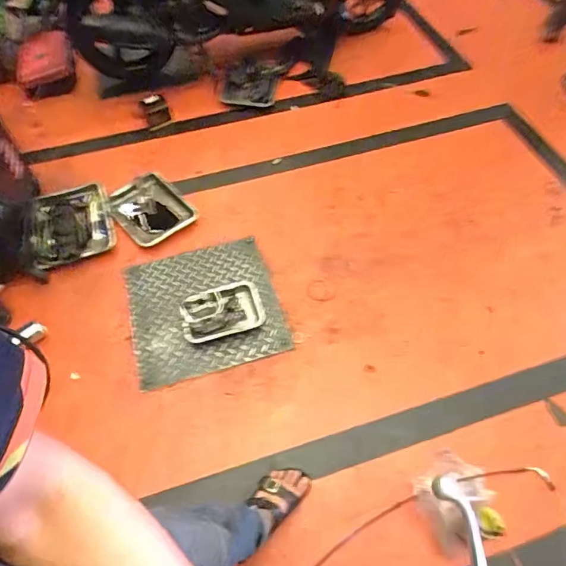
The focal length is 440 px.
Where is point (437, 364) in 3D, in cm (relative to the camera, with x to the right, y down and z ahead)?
(50.5, 26.6, 144.9)

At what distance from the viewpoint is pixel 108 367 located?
1.456m

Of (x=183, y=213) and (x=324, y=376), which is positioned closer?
(x=324, y=376)

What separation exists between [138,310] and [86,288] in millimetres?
206

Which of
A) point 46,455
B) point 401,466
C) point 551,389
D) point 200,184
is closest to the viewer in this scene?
point 46,455

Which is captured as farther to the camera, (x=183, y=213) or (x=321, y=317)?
(x=183, y=213)

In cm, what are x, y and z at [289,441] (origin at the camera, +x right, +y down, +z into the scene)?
(1.9, 47.6, 132.9)

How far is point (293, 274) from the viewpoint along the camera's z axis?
5.621ft

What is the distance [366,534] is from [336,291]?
785 millimetres

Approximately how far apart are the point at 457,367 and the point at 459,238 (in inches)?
23.75

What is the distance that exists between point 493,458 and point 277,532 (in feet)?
2.148

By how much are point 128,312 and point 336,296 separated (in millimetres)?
748

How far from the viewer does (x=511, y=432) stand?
133.6cm

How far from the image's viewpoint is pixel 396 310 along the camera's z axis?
60.58 inches

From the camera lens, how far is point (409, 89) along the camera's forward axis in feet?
8.523

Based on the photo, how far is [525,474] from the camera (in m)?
1.268

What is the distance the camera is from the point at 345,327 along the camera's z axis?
1520 millimetres

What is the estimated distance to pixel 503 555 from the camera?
1.192 metres

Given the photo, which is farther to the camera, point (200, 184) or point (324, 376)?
point (200, 184)

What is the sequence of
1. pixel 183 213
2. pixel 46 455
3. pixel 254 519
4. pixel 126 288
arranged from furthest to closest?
pixel 183 213
pixel 126 288
pixel 254 519
pixel 46 455

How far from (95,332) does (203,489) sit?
0.648 meters

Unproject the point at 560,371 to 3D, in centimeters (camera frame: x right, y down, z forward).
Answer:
(93.0, 29.6, 148.4)

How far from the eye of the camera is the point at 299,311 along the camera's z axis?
5.150ft
